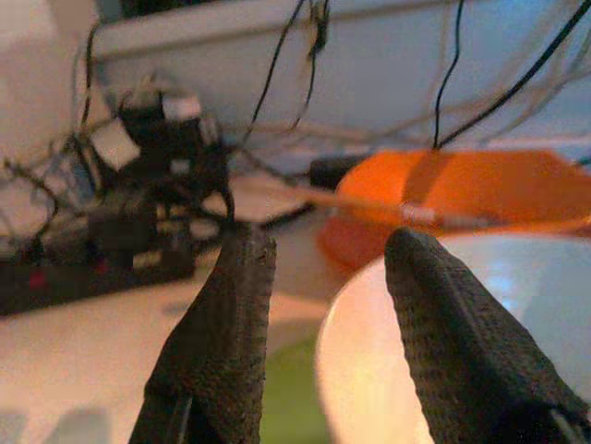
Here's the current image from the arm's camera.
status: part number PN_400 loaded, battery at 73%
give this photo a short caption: robot gripper near dishes and messy cables
How much distance lies between the power strip located at (x=93, y=259) and the surface at (x=413, y=266), point to point? Use cm. Approx. 34.3 cm.
Find the real distance, not the image one, between the surface at (x=24, y=298) and the surface at (x=162, y=159). Use cm. Approx. 24.3 cm.
the surface at (x=198, y=87) or the surface at (x=413, y=266) nearer to camera The surface at (x=413, y=266).
Who's farther from the camera here, the power strip located at (x=93, y=259) or the surface at (x=226, y=282)? The power strip located at (x=93, y=259).
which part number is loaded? PN_400
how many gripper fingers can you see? there are two gripper fingers.
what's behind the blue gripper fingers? the gripper fingers are actually dark grey or black, not blue, and behind them are dishes and a tangle of cables.
